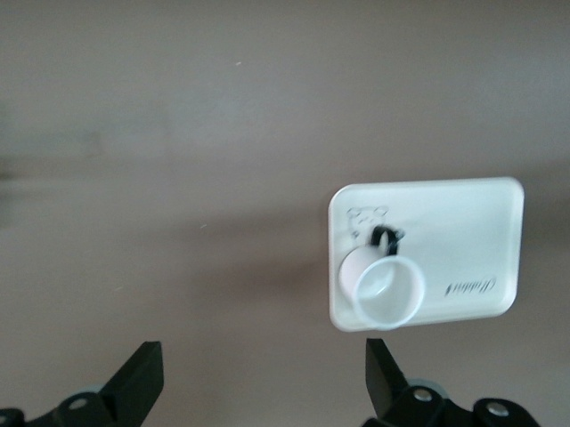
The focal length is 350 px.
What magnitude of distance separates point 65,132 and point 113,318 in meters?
0.26

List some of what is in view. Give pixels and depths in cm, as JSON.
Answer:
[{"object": "tray", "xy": [463, 231], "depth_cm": 53.0}]

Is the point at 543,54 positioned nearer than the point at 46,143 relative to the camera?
No

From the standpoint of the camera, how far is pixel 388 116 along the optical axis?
1.598 ft

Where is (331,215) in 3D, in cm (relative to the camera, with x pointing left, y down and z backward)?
(-6.3, -0.2, -49.5)

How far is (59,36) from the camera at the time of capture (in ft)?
1.37

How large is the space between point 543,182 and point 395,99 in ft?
0.92

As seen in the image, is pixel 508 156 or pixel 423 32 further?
pixel 508 156

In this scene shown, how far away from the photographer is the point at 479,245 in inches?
21.16

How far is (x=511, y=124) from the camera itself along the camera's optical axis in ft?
1.69

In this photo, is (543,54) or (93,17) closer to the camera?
(93,17)

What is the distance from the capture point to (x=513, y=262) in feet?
1.80

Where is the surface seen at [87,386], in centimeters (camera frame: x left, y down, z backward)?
(28.4, 24.1, -48.6)

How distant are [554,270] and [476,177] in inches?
8.62

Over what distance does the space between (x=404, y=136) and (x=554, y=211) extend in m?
0.28

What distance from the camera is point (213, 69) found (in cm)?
44.7

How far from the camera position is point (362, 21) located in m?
0.46

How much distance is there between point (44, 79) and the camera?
1.384ft
